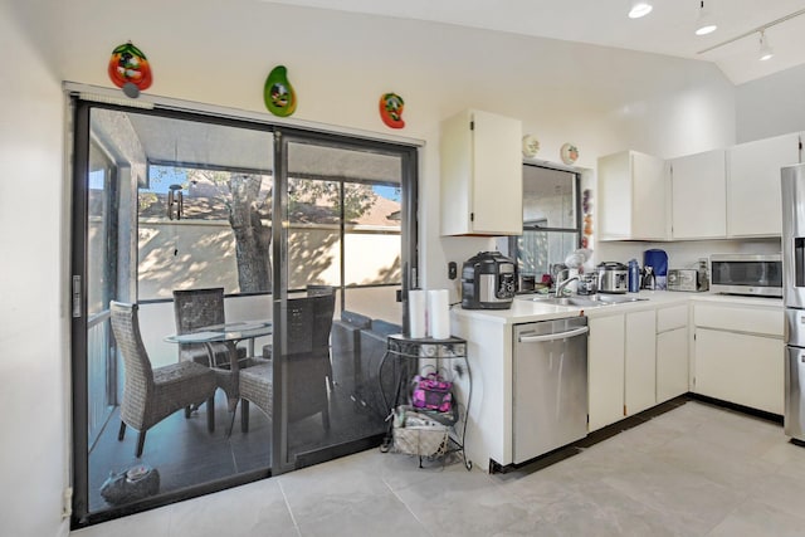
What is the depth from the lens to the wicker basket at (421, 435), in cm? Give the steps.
Edge pixels: (392, 432), (449, 432)
Physical size parallel to the image plane ≈ 34.0 cm
Size in the image = 449 - 392 = 57 px
Focal length ≈ 380 px
Depth = focal length · physical size / size in the image = 380 · 34.0 / 57 = 226.7 cm
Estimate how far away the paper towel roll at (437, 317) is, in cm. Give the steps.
Edge pixels: (438, 289), (439, 339)
Physical size parallel to the image plane ≈ 31.2 cm
Size in the image = √((439 - 438)² + (339 - 289)²) = 50 px
Depth = focal length · physical size / size in the image = 380 · 31.2 / 50 = 237.1 cm
